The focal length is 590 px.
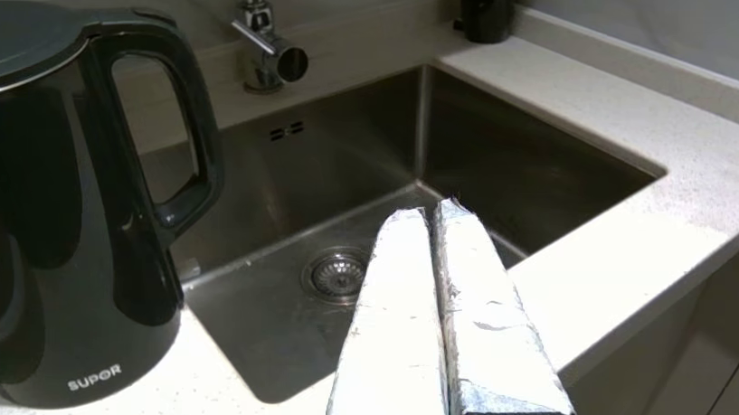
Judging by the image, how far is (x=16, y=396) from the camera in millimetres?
387

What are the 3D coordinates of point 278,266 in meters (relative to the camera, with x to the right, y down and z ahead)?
(-0.120, 0.078, 0.772)

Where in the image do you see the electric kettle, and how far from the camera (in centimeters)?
[4,195], 30.1 centimeters

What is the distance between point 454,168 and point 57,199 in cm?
61.1

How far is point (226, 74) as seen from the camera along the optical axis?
2.360ft

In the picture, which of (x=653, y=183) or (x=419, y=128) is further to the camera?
(x=419, y=128)

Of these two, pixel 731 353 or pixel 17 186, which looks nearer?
pixel 17 186

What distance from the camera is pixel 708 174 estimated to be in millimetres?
640

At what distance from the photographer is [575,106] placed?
2.387 feet

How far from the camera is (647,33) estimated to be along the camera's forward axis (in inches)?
29.38

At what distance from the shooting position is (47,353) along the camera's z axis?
0.36m

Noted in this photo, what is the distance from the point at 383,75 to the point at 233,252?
30.1 cm

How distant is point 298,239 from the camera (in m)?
0.79

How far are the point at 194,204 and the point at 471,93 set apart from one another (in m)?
0.47

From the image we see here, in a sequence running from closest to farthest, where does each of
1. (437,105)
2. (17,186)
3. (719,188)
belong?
1. (17,186)
2. (719,188)
3. (437,105)

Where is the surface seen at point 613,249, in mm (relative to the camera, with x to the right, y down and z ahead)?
(227, 40, 540)

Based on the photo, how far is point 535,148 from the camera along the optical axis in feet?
2.42

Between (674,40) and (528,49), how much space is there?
195mm
